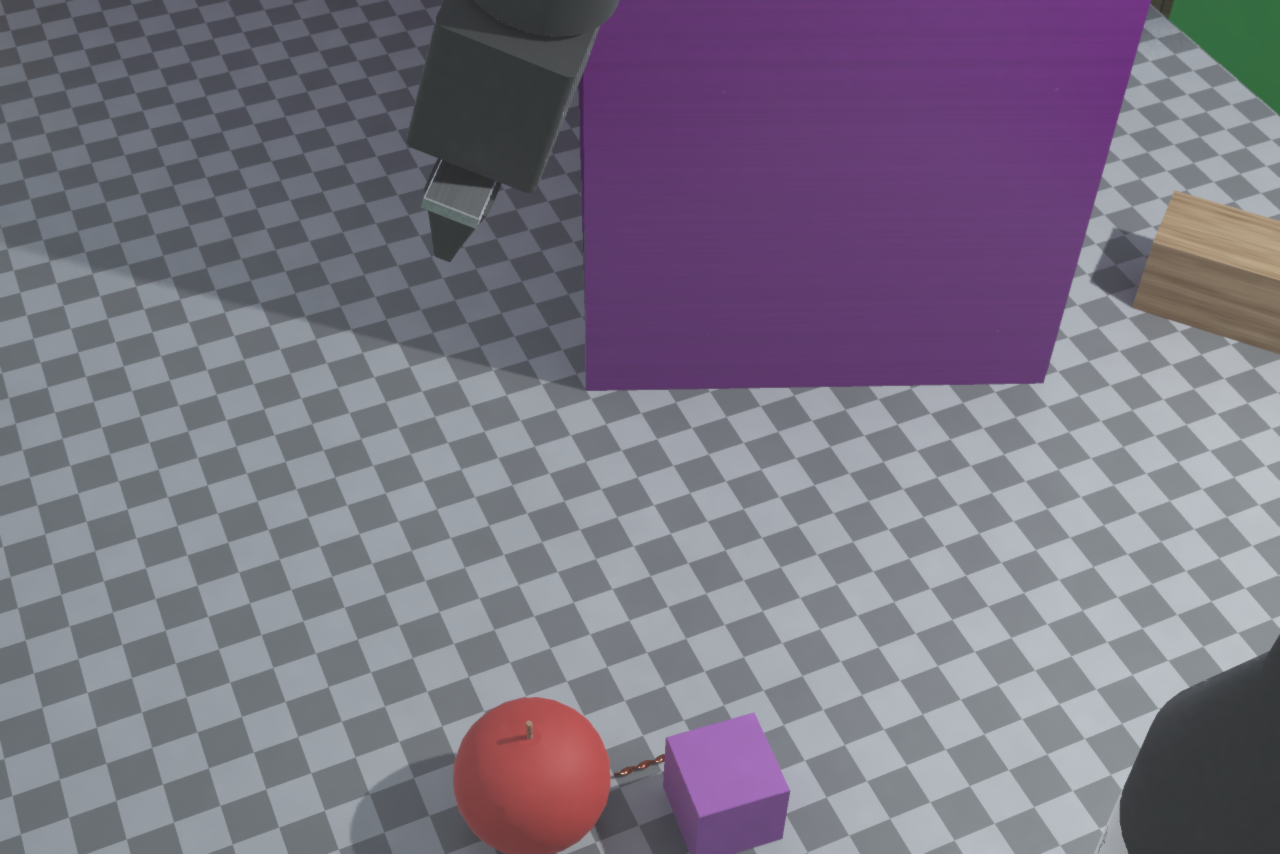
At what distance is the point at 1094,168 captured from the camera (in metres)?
0.807

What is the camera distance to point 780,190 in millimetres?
809

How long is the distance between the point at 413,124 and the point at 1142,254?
55.6 cm

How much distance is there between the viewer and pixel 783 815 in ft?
2.321

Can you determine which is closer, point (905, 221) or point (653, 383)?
point (905, 221)

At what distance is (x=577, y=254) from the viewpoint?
0.981 m

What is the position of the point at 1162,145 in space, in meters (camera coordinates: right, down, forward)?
(0.332, -0.179, 1.063)

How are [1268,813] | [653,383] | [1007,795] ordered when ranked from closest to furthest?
1. [1268,813]
2. [1007,795]
3. [653,383]

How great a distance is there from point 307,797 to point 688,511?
238 millimetres

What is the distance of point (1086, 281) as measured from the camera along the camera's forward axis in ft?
3.193

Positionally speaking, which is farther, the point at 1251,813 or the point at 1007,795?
the point at 1007,795

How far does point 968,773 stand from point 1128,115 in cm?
51.9

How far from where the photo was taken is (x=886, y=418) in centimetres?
89.5

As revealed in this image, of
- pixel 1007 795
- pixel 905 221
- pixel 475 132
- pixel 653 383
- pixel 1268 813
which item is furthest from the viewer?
pixel 653 383

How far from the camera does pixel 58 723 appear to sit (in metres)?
0.756

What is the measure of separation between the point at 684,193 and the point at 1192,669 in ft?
1.083

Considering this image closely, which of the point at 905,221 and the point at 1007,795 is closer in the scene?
the point at 1007,795

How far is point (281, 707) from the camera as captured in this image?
76.4 centimetres

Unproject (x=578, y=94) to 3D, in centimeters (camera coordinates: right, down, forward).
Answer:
(-4.0, -21.6, 108.5)

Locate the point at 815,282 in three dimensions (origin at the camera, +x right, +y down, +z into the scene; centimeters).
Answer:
(9.0, -7.4, 85.4)

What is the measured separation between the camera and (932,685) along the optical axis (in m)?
0.779

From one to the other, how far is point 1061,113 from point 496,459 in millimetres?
329

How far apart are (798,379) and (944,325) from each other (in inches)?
3.28
